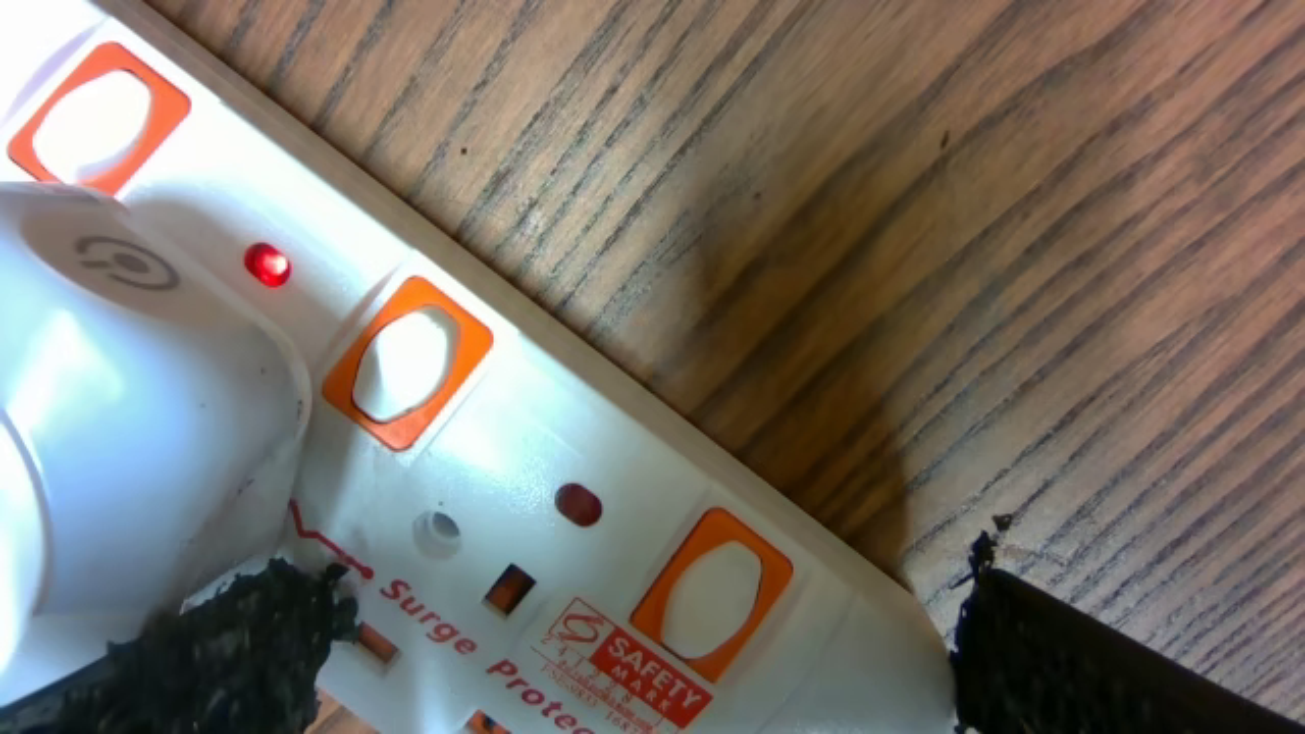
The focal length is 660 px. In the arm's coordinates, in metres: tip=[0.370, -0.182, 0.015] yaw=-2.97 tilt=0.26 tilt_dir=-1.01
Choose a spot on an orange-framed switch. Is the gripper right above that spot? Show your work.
Orange-framed switch: at (718, 537)
Going straight down, the gripper lands at: (645, 606)
Error right in the image ≈ 0.010 m
Error up in the image ≈ 0.009 m
Image right, in the arm's axes = (cos(yaw), sin(yaw)) = (cos(-2.97), sin(-2.97)) = (-0.985, -0.171)
Image up, in the arm's axes = (-sin(yaw), cos(yaw)) = (0.171, -0.985)
Move = error right × image right + error up × image up = 0.010 × (-0.985, -0.171) + 0.009 × (0.171, -0.985) = (-0.008, -0.011) m
Target = tip + move = (0.370, -0.182) + (-0.008, -0.011) = (0.362, -0.193) m
Length of the move = √((-0.008)² + (-0.011)²) = 0.014 m
Lined up (within 0.02 m)? 0.014 < 0.02, so yes
